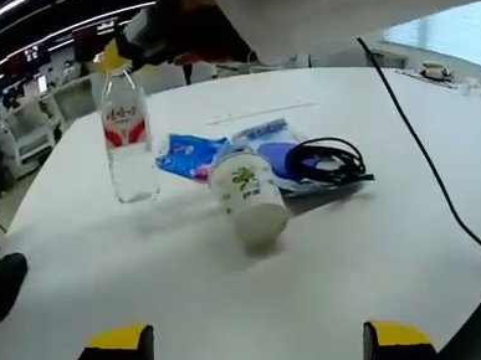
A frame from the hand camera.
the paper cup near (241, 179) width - 2.1 inches.
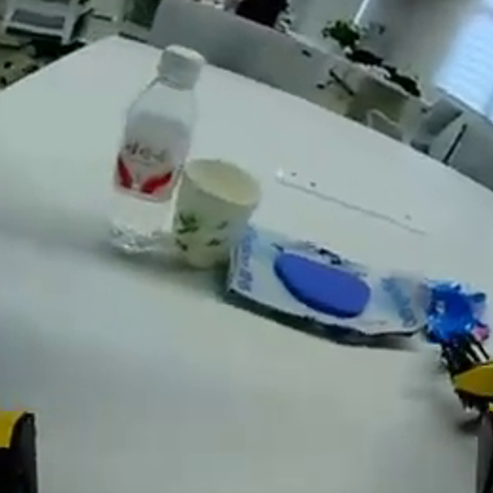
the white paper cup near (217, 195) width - 2.5 inches.
